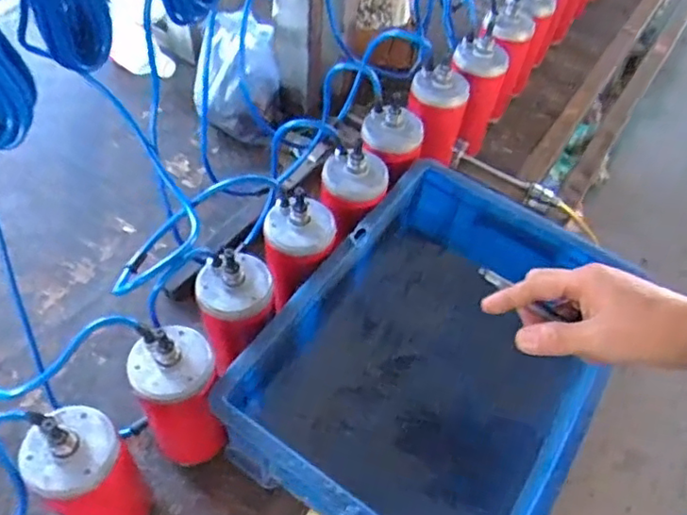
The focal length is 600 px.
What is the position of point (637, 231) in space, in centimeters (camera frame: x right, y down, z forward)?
(93.7, -8.3, 191.9)

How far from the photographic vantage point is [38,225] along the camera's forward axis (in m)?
0.803

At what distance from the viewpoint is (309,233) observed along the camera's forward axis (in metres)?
0.626

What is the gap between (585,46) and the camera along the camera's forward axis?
1166 millimetres

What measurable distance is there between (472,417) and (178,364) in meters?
0.455

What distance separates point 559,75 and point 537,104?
136 millimetres

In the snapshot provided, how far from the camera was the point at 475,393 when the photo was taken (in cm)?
81.8

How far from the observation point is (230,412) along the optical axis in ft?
1.733

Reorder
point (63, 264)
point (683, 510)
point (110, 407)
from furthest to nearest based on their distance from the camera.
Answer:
1. point (683, 510)
2. point (63, 264)
3. point (110, 407)

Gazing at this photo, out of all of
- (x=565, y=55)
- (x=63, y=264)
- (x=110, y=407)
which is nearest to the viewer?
(x=110, y=407)

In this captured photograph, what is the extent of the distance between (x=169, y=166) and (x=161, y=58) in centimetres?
20.2

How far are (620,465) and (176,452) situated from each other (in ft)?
3.940

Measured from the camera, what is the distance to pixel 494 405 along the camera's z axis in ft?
2.667

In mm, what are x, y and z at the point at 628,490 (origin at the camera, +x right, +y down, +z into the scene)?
(673, 553, 1423)

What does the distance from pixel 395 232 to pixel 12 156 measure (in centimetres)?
54.5

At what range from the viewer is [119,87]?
973mm

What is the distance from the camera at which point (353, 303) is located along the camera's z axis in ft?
2.708

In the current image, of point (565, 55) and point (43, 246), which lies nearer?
point (43, 246)

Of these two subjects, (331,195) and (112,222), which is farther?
(112,222)

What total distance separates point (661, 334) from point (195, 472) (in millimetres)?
474

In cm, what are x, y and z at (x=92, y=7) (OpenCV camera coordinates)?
(-20.0, -19.9, 47.1)

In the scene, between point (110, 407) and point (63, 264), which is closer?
point (110, 407)

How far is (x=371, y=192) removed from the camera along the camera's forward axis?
67.4cm
